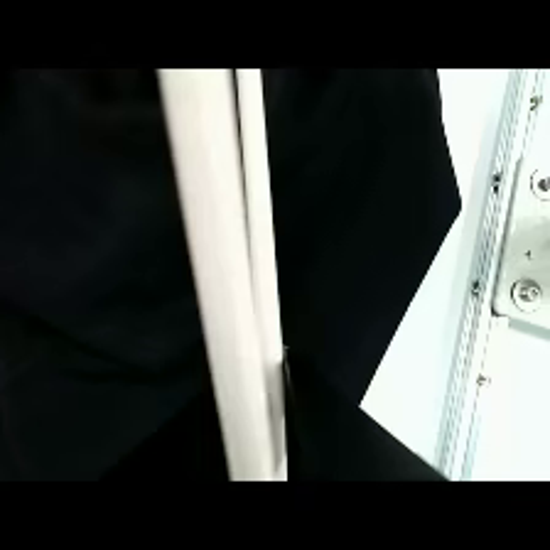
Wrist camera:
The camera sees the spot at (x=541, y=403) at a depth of 35.5 cm.
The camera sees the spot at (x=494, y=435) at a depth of 34.4 cm.
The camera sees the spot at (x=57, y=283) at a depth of 26.7 cm.
